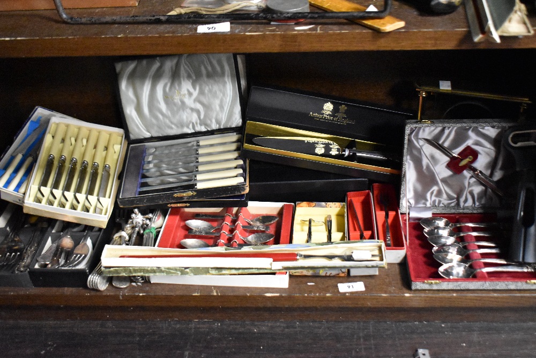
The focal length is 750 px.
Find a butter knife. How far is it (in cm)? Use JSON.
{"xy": [468, 168], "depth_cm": 146.8}
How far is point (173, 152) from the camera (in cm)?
156.9
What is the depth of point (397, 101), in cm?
158.5
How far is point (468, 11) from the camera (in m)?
1.246
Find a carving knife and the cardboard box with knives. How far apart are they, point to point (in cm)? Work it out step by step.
Carving knife: pixel (316, 147), depth ≈ 150.0 cm
Cardboard box with knives: pixel (324, 134), depth ≈ 153.2 cm
Offset across the image ≈ 3.3 cm
Depth offset = 153.2 − 150.0 = 3.2 cm
Total distance = √(offset across the image² + depth offset²) = √(3.3² + 3.2²) = 4.6 cm
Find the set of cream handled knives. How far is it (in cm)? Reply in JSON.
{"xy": [192, 165], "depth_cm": 152.5}
